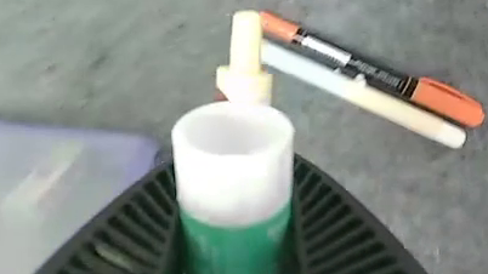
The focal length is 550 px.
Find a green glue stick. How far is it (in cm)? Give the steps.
Location: (232, 147)
Edge pixels: (184, 233), (285, 233)
Size in the image = 285 − 184 = 101 px
True size ≈ 1.9 cm
Depth = focal length × true size ÷ size in the image = 550 × 1.9 ÷ 101 = 10.3 cm
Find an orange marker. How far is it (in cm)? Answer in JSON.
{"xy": [426, 92], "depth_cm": 30.2}
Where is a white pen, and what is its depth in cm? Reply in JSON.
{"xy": [353, 91], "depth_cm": 30.6}
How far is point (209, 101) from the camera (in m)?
0.31
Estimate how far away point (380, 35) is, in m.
0.31
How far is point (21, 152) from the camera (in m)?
0.32
